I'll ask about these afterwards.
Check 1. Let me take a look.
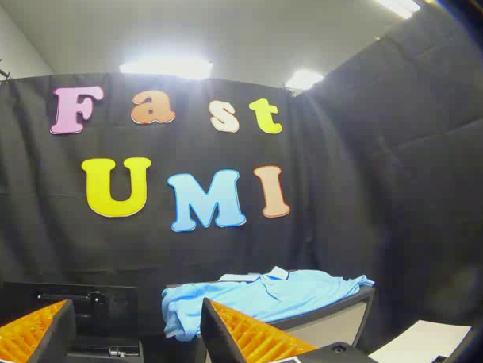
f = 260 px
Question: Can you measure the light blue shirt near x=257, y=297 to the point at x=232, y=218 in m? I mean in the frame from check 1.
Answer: about 0.82 m

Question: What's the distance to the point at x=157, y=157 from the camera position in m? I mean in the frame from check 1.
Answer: about 1.21 m

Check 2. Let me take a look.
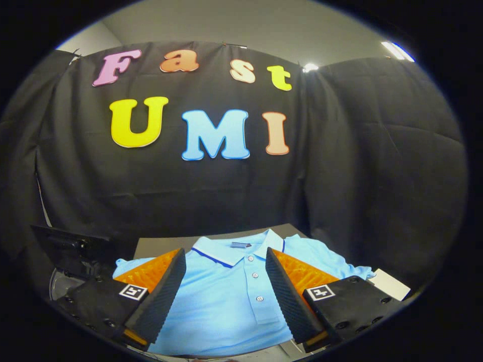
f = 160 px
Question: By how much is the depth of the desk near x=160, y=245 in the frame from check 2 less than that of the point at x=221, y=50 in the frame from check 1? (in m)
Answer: 2.51 m

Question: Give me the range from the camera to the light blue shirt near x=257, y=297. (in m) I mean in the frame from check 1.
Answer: about 0.44 m

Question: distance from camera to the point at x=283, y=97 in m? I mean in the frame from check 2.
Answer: about 0.95 m

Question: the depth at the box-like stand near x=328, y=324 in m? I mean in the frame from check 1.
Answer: about 0.38 m

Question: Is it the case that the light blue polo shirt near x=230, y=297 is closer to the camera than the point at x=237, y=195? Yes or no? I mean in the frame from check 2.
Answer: yes

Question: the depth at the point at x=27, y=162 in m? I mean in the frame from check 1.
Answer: about 0.84 m

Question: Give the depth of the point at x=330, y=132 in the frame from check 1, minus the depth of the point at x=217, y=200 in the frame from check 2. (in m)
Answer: 0.61 m

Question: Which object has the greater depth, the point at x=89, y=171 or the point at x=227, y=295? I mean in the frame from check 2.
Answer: the point at x=89, y=171

